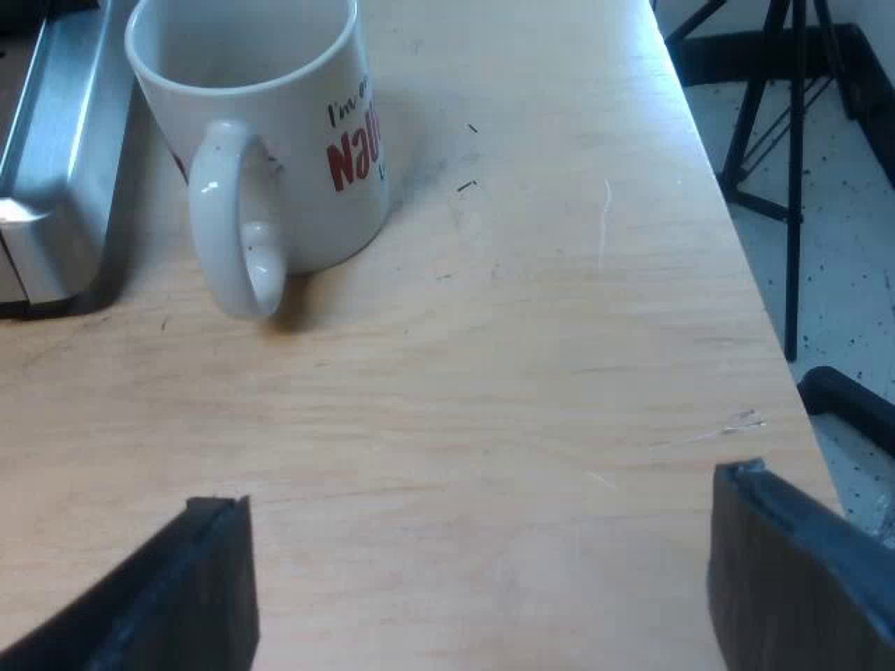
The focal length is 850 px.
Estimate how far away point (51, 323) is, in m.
0.35
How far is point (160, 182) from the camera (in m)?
0.40
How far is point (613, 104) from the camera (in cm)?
41.3
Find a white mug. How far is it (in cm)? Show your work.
Location: (266, 133)
Edge pixels: (177, 163), (378, 127)
Apparent span = sqrt((378 - 177)**2 + (163 - 127)**2) = 204 px
Physical span ~ 7.7 cm
Distance = focal length * physical span / apparent span = 850 * 7.7 / 204 = 32.1 cm
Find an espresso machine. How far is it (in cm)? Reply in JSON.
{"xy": [56, 154], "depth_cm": 33.1}
